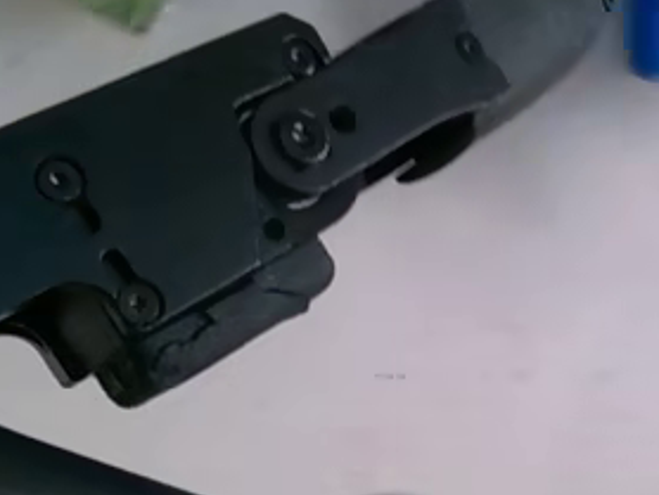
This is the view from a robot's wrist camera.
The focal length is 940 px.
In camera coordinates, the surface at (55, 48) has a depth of 0.282 m.
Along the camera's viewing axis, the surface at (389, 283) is 0.352 m out.
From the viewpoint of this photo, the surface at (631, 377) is 0.398 m away.
